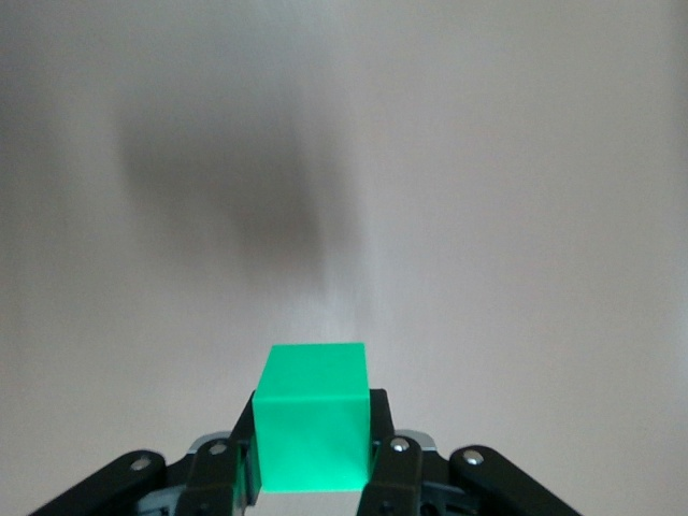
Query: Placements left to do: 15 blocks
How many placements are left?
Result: 15 blocks
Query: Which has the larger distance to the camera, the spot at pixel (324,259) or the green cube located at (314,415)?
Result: The spot at pixel (324,259)
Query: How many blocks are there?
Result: Just one.
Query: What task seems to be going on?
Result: The gripper seems to be picking up or holding a block, perhaps to move it somewhere.
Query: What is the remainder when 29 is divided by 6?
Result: The remainder is 5, since 6 times 4 is 24.
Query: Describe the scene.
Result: A black gripper with metal screws reaches in from the bottom of the view, with a bright green block between its fingers. Behind it is a plain, pale grey surface with a soft, blurry shadow on it.
